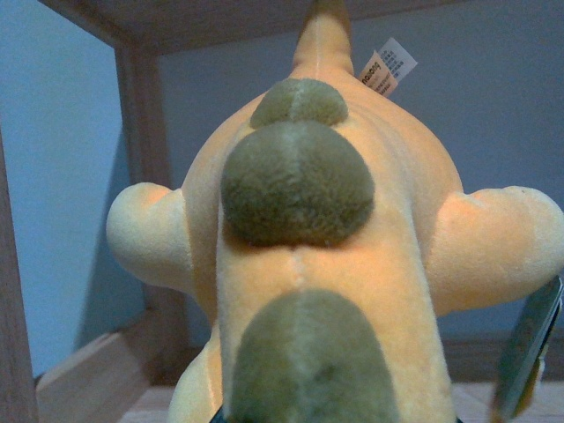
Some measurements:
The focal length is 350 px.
Query: Between the spot at (278, 344) and the plush toy near (300, 264), how far is it? If it isn't there, say "n/a".
Result: approx. 1.5 centimetres
Query: Is the spot at (514, 214) more distant from the camera than 20 centimetres?
Result: no
Query: Looking at this photo, is the spot at (462, 293) or the spot at (268, 406) farther from where the picture was taken?
Result: the spot at (462, 293)
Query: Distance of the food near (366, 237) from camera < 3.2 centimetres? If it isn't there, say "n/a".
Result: n/a
